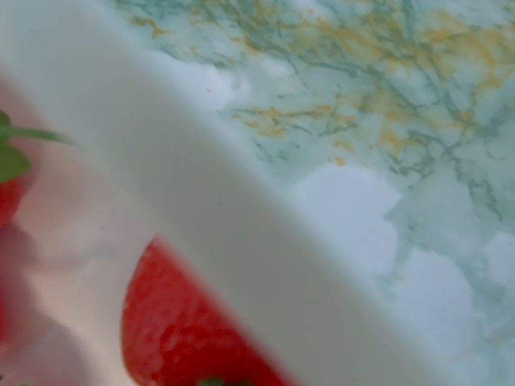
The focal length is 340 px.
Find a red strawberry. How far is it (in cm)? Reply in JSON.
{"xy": [182, 343], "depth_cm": 7.1}
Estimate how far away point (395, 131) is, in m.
0.103
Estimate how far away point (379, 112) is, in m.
0.103
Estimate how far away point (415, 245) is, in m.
0.103
